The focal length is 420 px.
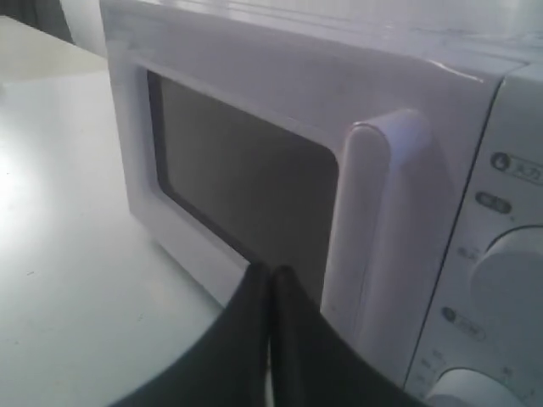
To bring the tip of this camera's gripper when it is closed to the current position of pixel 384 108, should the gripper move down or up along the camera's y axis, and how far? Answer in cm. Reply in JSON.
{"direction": "up", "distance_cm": 6.4}

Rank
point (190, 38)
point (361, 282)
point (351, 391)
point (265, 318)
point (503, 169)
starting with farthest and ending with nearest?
point (190, 38) → point (361, 282) → point (503, 169) → point (265, 318) → point (351, 391)

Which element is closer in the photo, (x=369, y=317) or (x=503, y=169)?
(x=503, y=169)

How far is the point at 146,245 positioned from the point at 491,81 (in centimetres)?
40.0

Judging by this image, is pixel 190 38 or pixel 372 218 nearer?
pixel 372 218

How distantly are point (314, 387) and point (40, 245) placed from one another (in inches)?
18.21

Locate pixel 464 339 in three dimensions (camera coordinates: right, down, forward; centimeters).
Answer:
(8.3, 6.5, 18.0)

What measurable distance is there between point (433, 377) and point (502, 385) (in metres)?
0.034

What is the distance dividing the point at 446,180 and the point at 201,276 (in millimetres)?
289

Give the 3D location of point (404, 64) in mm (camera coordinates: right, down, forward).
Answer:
(50, -46, 159)

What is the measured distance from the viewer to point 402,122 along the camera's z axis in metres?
0.151

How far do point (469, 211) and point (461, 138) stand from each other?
28 mm

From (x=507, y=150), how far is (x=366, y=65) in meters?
0.063

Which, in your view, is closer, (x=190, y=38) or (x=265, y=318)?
(x=265, y=318)

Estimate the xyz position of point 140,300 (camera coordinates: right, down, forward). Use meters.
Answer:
(-0.120, 0.106, 0.389)

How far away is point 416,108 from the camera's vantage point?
16.0 cm

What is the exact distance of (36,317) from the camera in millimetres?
362

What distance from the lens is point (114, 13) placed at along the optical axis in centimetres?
36.4

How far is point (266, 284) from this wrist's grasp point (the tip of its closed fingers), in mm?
20

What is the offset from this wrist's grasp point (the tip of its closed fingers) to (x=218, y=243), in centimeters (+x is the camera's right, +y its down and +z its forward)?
(-4.6, 1.9, 25.1)

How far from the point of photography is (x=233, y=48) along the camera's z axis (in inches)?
9.48

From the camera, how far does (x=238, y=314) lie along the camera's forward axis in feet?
0.288

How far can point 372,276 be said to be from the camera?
0.661 ft

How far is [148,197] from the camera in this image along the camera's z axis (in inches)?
17.50

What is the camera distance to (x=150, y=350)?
339mm

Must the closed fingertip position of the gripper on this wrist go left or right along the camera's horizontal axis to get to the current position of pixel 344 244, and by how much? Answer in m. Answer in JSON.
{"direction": "right", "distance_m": 0.035}

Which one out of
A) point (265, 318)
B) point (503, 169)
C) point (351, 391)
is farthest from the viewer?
point (503, 169)
